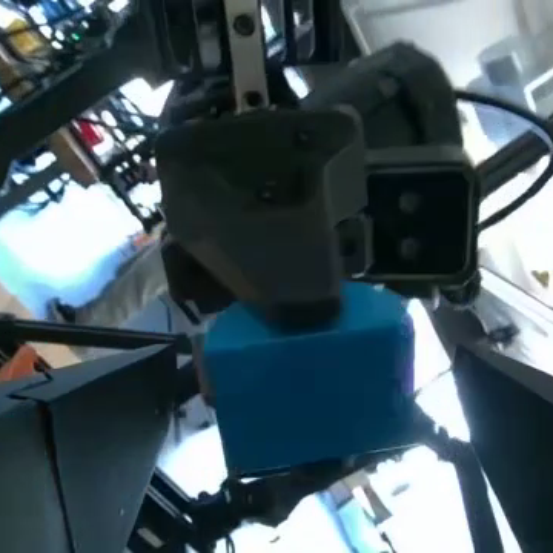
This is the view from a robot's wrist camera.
(1) Where does the blue block sit laterally compared with the fingertips in centimetres? Answer in JSON. Positive means right.
Solution: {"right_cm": -0.2}
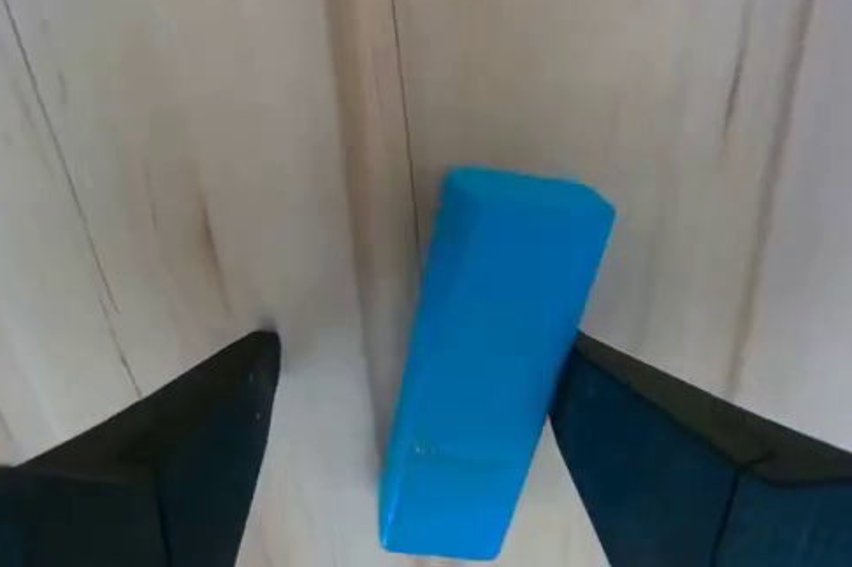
(2) Where does the blue block at pixel (524, 225) sit laterally compared with the fingertips in centimetres? Answer in JSON. Use signs: + is right.
Solution: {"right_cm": 1.3}
